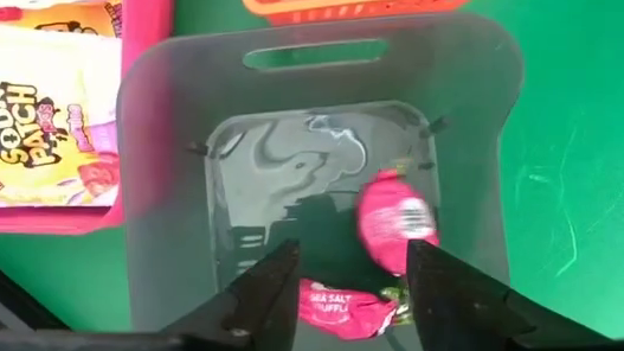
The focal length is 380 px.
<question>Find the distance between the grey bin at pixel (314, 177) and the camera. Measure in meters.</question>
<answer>about 0.207 meters</answer>
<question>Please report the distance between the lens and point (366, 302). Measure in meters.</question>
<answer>about 0.175 meters</answer>
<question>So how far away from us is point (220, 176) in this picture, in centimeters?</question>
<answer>about 20.6 centimeters</answer>
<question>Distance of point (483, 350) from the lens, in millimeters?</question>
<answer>about 64 millimeters</answer>
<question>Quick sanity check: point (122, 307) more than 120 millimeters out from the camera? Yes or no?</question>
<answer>yes</answer>
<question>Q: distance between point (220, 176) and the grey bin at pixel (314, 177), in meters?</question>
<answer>about 0.050 meters</answer>
